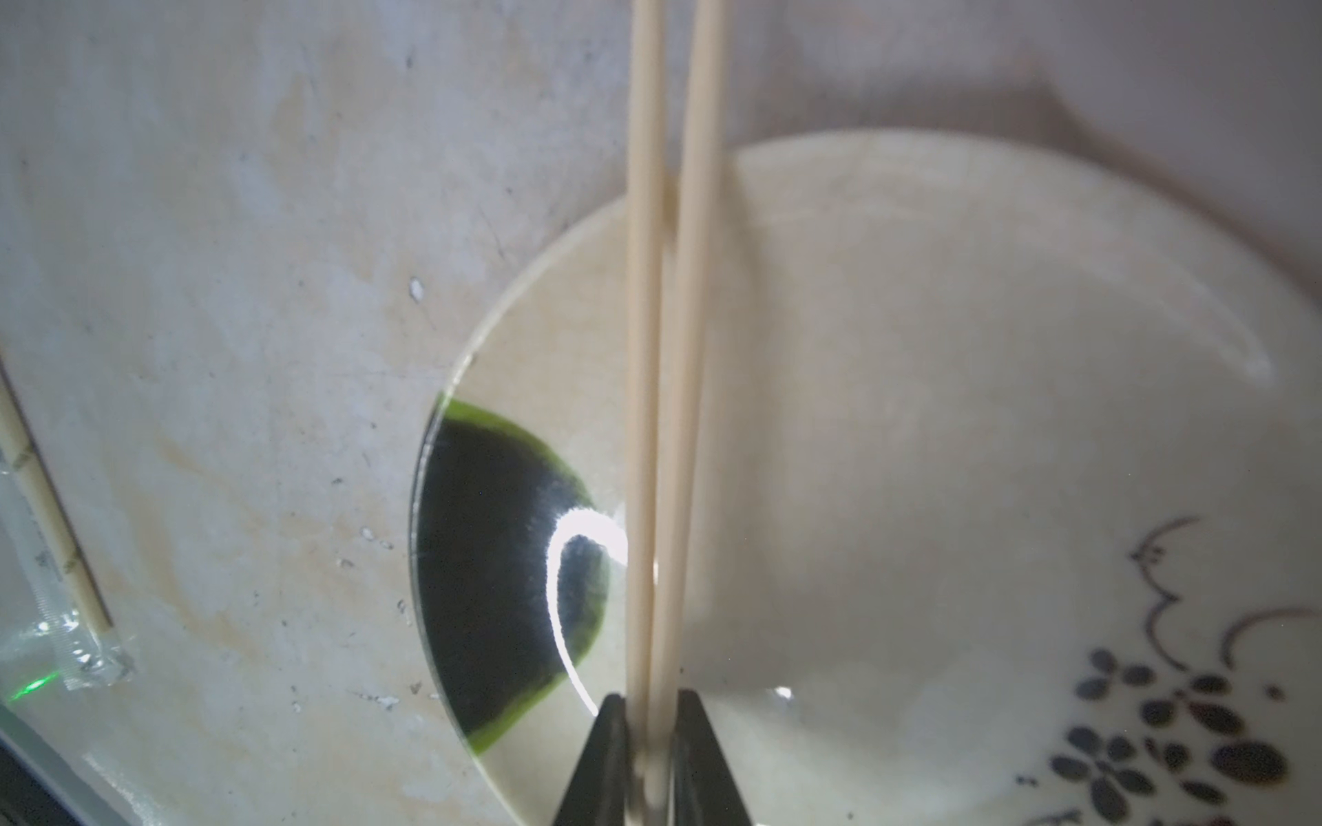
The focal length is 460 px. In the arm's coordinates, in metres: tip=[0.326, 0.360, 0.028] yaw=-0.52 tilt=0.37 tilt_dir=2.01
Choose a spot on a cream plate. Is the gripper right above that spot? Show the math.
Cream plate: at (1002, 623)
Where the gripper would land: (655, 704)
Error right in the image ≈ 0.058 m
Error up in the image ≈ 0.025 m
Image right, in the arm's axes = (cos(yaw), sin(yaw)) = (cos(-0.52), sin(-0.52)) = (0.868, -0.497)
Image up, in the arm's axes = (-sin(yaw), cos(yaw)) = (0.497, 0.868)
Move = error right * image right + error up * image up = 0.058 * (0.868, -0.497) + 0.025 * (0.497, 0.868) = (0.063, -0.007) m
Goal = tip + move = (0.326, 0.360) + (0.063, -0.007) = (0.389, 0.353) m
Distance to move = sqrt(0.063^2 + (-0.007)^2) = 0.063 m
Lined up (within 0.02 m)? 0.063 >= 0.02, so no
